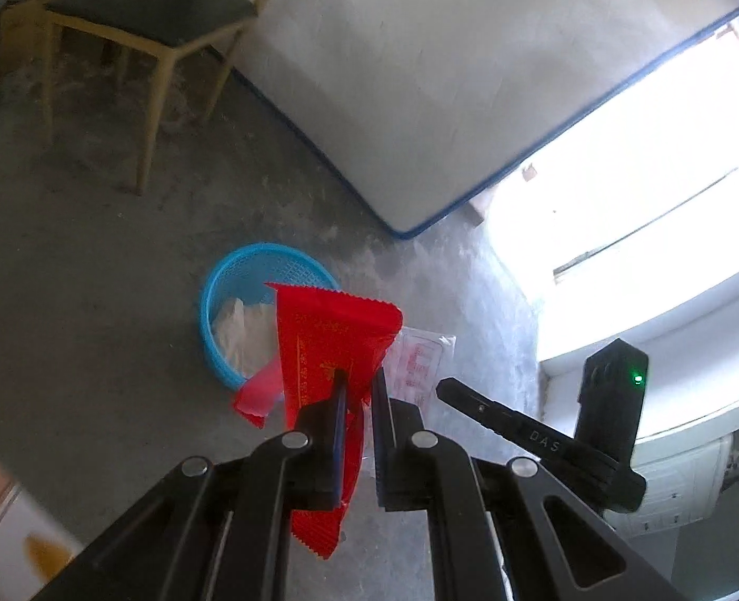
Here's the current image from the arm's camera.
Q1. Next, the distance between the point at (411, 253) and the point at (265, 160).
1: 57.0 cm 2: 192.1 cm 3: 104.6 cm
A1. 1

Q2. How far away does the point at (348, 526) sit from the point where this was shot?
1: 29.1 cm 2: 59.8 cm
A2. 2

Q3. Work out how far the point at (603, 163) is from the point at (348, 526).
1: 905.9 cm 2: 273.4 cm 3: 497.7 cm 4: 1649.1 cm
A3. 2

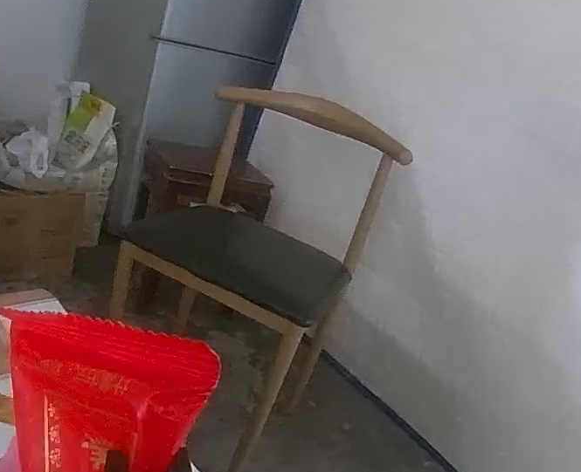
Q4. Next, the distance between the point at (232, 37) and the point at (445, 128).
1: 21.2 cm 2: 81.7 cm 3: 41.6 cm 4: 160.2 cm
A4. 2

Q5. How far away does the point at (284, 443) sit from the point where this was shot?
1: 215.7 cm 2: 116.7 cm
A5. 2

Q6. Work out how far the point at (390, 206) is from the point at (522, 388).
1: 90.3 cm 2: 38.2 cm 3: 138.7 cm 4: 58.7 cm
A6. 4

